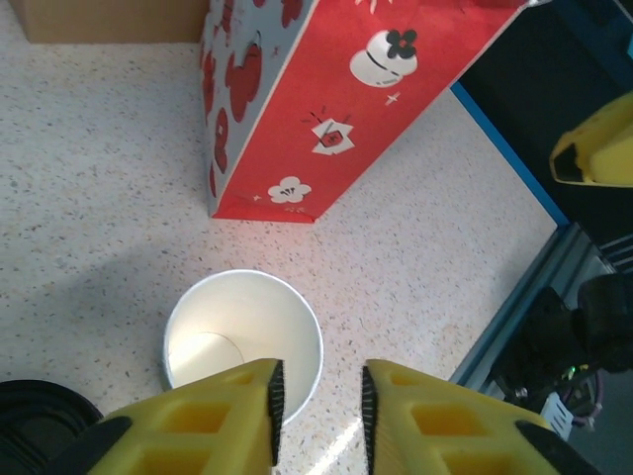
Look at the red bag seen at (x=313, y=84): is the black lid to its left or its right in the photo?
left
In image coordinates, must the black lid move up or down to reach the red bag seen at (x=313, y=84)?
up
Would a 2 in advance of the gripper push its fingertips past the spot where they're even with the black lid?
No
